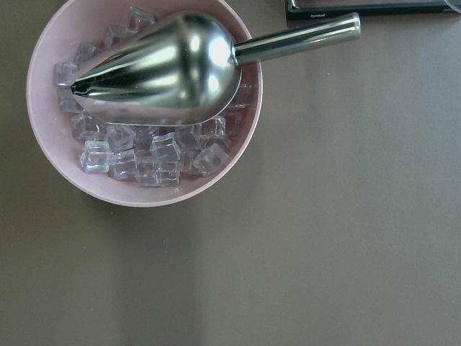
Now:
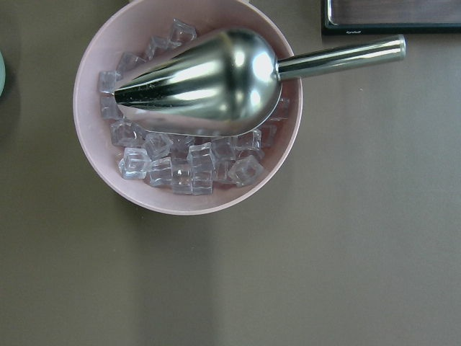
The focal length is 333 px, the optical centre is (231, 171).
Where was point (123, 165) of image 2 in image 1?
[84, 159]
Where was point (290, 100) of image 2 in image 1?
[252, 85]
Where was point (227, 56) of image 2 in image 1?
[183, 41]
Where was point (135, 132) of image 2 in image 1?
[97, 126]
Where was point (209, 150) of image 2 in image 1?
[172, 140]
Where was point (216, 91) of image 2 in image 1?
[174, 78]
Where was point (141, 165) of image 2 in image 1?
[103, 158]
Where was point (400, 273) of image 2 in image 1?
[373, 256]
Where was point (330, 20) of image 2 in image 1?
[293, 4]
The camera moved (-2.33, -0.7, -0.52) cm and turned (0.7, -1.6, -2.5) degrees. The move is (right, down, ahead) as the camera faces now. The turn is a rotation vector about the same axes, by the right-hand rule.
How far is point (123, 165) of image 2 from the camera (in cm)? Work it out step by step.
Same point in image 1: (84, 159)
Lens distortion: small
Without the rotation = (84, 159) rotated by (-0.7, 1.6, 2.5) degrees = (96, 157)
Disparity in x = 96 − 123 = -27 px
Pixels from centre = 96 − 231 = -135 px
Depth = (focal length × move right − pixels from centre × move ahead) / disparity = (333 × (-2.33) − (-135) × (-0.52)) / (-27) = (-775.89 − 70.2) / (-27) = -846.09 / (-27) = 31.3 cm
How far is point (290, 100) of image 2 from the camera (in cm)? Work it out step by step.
Same point in image 1: (252, 85)
Lens distortion: small
Without the rotation = (252, 85) rotated by (-0.7, 1.6, 2.5) degrees = (265, 90)
Disparity in x = 265 − 290 = -25 px
Pixels from centre = 265 − 231 = 34 px
Depth = (focal length × move right − pixels from centre × move ahead) / disparity = (333 × (-2.33) − 34 × (-0.52)) / (-25) = (-775.89 − (-17.68)) / (-25) = -758.21 / (-25) = 30.3 cm
